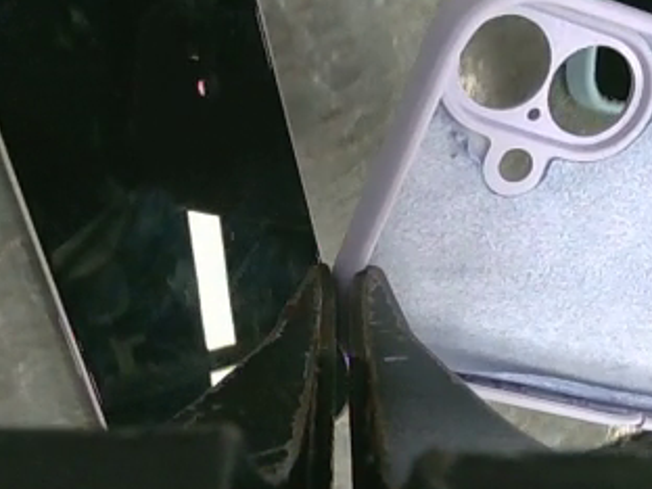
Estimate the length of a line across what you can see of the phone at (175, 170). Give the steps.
Real size ≈ 7.1 cm
Edges: (22, 208), (292, 143)
Apparent size = √((292 - 22)² + (208 - 143)²) = 278 px
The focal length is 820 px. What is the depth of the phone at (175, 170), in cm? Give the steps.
Depth = focal length · real size / apparent size = 820 · 7.1 / 278 = 20.9 cm
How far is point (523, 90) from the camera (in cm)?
14.9
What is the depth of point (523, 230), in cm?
15.6
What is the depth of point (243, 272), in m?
0.225
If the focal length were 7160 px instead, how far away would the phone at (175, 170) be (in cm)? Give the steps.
Depth = focal length · real size / apparent size = 7160 · 7.1 / 278 = 182.9 cm
